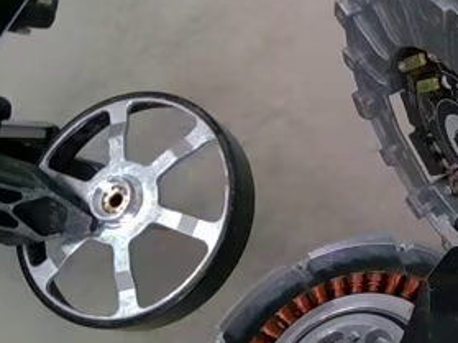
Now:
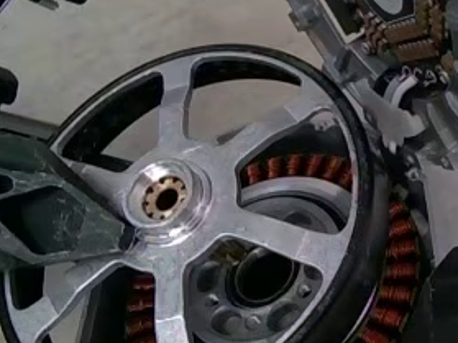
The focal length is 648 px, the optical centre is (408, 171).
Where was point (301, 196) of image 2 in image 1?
[382, 313]
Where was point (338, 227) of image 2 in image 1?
out of view
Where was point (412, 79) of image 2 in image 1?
out of view
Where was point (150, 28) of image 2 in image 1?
[249, 127]
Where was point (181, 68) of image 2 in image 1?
moved
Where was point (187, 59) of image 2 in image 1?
moved
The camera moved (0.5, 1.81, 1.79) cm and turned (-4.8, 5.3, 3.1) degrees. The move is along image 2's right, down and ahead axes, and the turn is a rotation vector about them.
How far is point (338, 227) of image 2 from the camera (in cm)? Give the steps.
Same point in image 1: out of view, so can't triangulate
Estimated depth ≈ 13.7 cm
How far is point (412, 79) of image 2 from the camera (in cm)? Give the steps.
Same point in image 1: out of view, so can't triangulate
Estimated depth ≈ 12.6 cm
